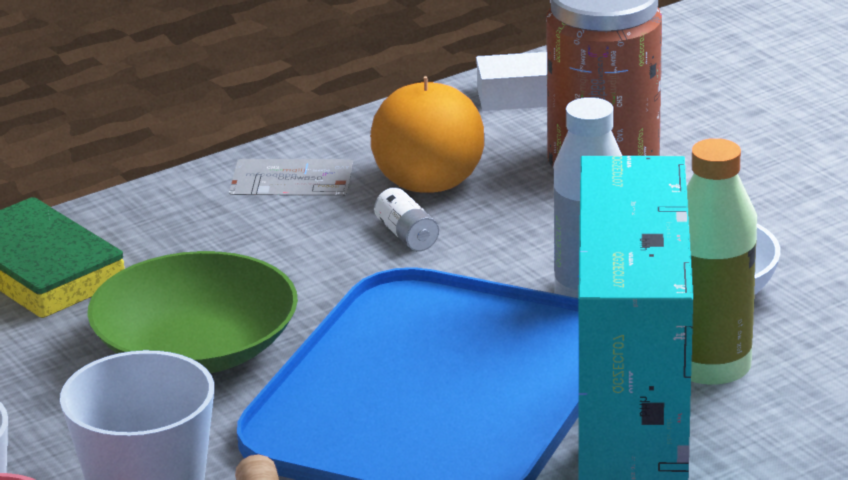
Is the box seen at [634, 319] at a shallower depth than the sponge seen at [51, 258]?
yes
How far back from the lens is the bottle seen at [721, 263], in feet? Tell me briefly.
Maybe 5.3 ft.
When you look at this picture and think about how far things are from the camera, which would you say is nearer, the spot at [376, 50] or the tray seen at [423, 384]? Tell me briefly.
The tray seen at [423, 384] sits closer.
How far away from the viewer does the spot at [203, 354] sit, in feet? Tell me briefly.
5.6 ft or so.
